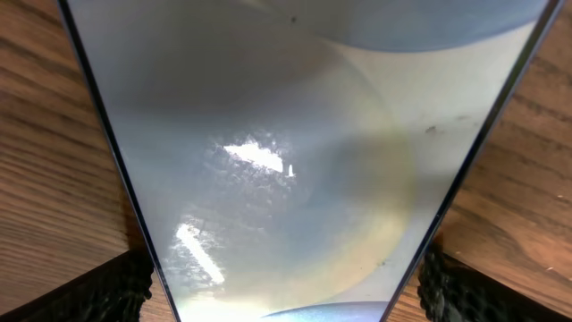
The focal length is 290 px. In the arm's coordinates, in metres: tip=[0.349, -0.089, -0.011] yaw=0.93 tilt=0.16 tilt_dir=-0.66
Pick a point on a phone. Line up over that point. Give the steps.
Phone: at (298, 112)
Going straight down, the gripper lands at: (284, 263)
Offset right in the picture ≈ 0.004 m
Offset up in the picture ≈ 0.054 m
Picture right, in the arm's axes = (cos(yaw), sin(yaw)) = (cos(0.93), sin(0.93)) = (0.598, 0.802)
Picture up, in the arm's axes = (-sin(yaw), cos(yaw)) = (-0.802, 0.598)
Move = offset right * picture right + offset up * picture up = 0.004 * (0.598, 0.802) + 0.054 * (-0.802, 0.598) = (-0.041, 0.036) m
Target = tip + move = (0.349, -0.089) + (-0.041, 0.036) = (0.308, -0.053) m
Length of the move = sqrt((-0.041)^2 + 0.036^2) = 0.055 m
Already lined up (within 0.02 m)? 0.055 >= 0.02, so no
